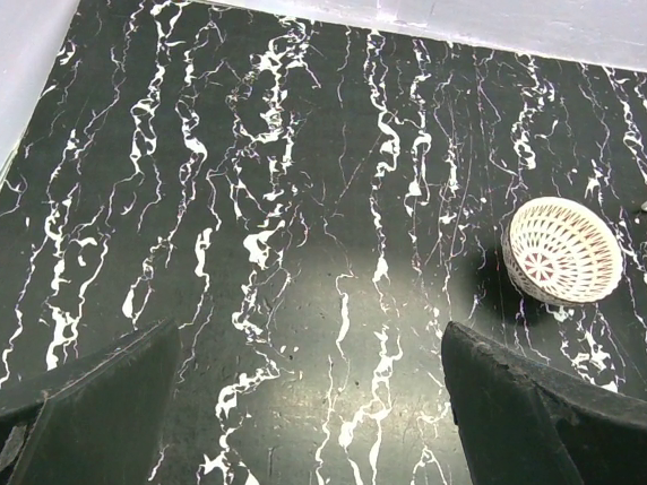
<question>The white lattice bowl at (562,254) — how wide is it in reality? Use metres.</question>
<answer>approx. 0.110 metres</answer>
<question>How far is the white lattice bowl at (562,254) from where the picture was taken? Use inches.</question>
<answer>approx. 17.9 inches</answer>
